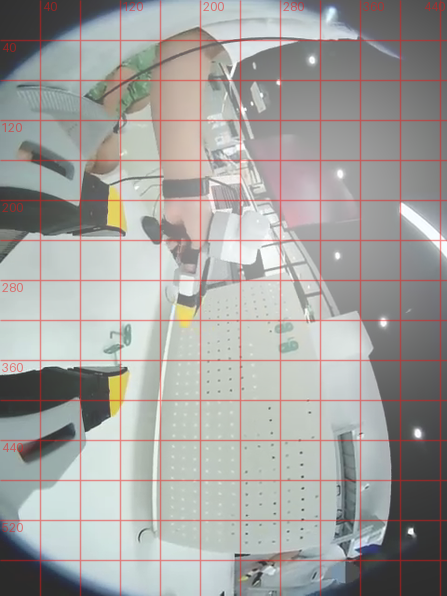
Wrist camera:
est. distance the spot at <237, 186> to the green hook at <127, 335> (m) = 0.847
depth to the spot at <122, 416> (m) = 0.288
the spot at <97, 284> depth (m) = 0.317
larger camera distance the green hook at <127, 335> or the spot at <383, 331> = spot at <383, 331>
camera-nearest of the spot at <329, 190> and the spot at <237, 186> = spot at <329, 190>
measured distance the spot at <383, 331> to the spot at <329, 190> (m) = 2.860
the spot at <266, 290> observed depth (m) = 0.540
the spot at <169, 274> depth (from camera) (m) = 0.648
